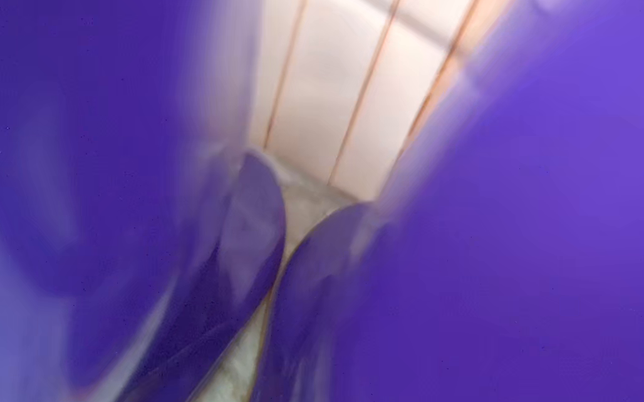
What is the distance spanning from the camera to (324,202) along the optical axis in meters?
0.38

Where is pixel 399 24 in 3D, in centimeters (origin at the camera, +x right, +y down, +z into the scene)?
(5.9, -12.3, 30.8)

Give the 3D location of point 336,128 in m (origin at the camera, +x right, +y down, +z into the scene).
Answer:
(0.016, -0.059, 0.373)

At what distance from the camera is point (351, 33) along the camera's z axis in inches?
12.86

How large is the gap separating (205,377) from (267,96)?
0.742ft

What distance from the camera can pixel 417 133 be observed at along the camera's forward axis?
0.34 m

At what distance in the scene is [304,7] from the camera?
13.05 inches

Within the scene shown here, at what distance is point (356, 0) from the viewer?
0.31 metres

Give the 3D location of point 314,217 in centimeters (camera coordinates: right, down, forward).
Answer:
(-0.3, 1.3, 35.9)

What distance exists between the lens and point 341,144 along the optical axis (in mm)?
380

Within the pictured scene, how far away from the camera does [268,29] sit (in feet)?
1.16

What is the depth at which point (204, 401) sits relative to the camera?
0.811 ft

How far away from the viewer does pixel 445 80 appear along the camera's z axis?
31.4 centimetres
